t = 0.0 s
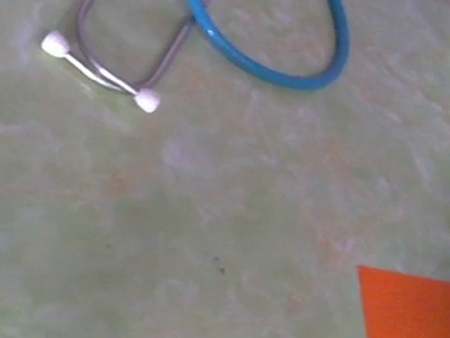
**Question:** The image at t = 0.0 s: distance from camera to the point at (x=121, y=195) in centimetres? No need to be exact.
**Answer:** 27cm.

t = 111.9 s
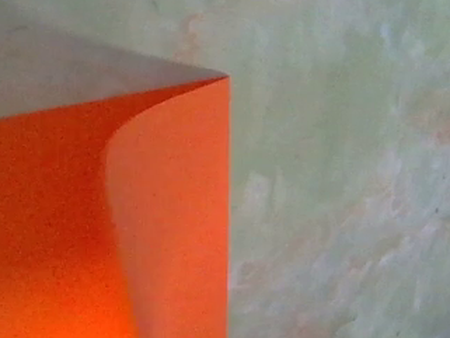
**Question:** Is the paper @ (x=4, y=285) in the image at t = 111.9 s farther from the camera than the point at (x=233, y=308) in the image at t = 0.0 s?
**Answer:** No.

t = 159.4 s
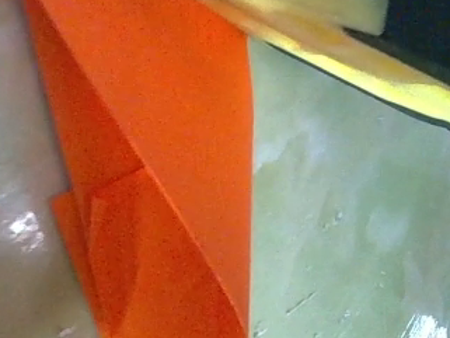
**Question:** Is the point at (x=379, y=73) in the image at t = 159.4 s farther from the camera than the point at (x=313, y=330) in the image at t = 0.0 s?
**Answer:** No.

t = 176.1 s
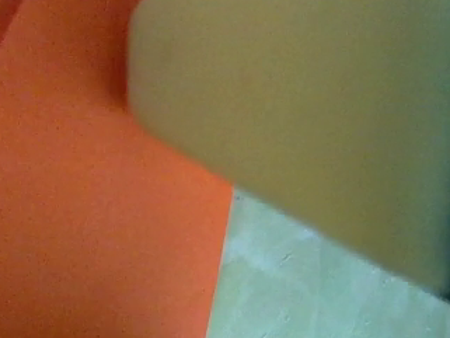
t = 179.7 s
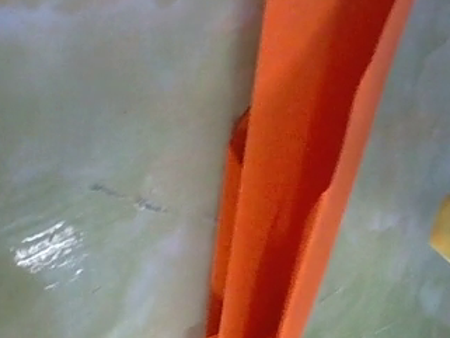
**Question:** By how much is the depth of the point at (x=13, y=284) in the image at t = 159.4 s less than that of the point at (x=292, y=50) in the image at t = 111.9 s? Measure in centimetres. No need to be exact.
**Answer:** 9cm.

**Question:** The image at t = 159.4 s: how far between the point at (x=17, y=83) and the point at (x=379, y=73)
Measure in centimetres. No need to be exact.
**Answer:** 5cm.

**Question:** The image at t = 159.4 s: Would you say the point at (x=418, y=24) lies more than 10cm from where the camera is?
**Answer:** No.

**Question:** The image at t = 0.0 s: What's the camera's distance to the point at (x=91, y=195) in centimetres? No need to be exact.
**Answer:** 26cm.

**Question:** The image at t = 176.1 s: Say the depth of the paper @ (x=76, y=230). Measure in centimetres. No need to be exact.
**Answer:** 7cm.

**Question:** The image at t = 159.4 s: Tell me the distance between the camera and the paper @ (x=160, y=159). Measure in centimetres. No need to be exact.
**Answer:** 9cm.

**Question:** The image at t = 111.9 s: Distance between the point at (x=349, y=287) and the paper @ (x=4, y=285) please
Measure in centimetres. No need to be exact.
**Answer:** 17cm.

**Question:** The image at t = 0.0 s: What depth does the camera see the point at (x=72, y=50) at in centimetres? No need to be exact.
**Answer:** 29cm.

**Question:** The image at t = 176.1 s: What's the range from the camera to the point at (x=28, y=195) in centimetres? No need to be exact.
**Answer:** 6cm.

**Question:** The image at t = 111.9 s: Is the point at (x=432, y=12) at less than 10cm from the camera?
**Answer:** No.

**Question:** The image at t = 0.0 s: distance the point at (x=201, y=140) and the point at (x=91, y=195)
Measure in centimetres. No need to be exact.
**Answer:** 8cm.

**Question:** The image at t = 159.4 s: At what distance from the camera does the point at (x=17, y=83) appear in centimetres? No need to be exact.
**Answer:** 8cm.

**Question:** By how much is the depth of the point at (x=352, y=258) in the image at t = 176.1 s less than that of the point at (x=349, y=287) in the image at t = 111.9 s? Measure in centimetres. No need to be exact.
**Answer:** 11cm.

